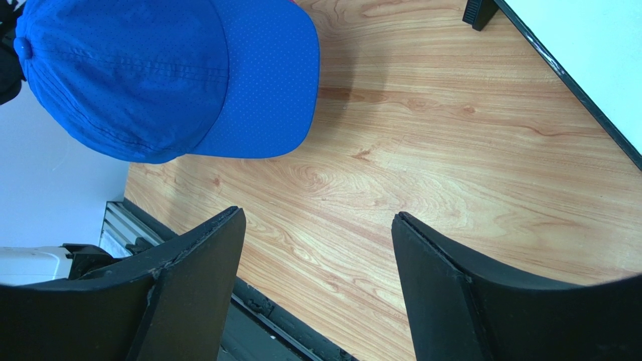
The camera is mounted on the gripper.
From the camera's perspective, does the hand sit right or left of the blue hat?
Right.
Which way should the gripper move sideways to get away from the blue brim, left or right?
Right.
